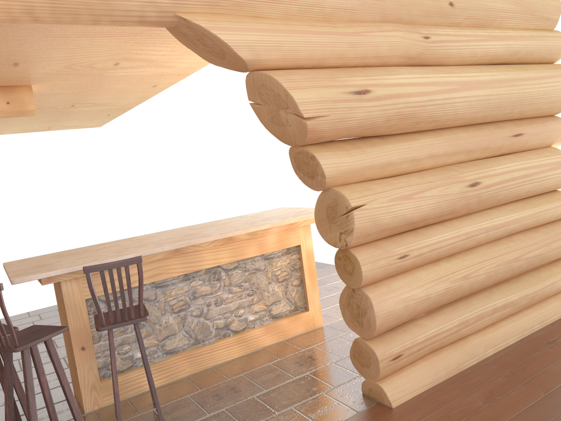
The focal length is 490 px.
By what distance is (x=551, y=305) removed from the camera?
15.5ft

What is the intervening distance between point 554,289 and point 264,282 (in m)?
2.87

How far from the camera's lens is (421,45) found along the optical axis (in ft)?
12.4

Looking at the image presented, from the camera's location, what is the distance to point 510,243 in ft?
14.6

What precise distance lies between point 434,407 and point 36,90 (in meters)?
5.28

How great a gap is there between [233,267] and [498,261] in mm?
2441

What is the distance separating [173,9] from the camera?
9.08 ft

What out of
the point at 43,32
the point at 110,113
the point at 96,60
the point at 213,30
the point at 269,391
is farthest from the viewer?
the point at 110,113

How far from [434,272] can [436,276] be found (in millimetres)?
31

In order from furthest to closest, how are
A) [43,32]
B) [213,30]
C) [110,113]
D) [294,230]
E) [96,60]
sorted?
[110,113] > [294,230] > [96,60] > [43,32] > [213,30]

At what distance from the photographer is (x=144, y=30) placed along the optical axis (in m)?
3.90

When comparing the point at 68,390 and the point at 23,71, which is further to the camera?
the point at 23,71

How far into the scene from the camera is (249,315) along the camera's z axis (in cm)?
498

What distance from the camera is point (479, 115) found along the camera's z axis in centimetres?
415

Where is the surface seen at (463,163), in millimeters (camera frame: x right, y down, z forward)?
(1605, -415, 4255)

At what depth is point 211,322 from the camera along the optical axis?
4.75 metres

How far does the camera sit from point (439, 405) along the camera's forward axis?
3453mm

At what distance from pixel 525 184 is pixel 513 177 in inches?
8.3

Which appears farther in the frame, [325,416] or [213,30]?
[325,416]

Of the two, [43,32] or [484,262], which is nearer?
[43,32]

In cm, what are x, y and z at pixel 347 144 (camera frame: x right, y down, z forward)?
(49, -48, 355)

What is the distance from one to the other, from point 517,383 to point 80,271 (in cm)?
350

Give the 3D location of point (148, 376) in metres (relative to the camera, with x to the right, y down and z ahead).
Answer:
(-1.00, 1.26, 3.68)
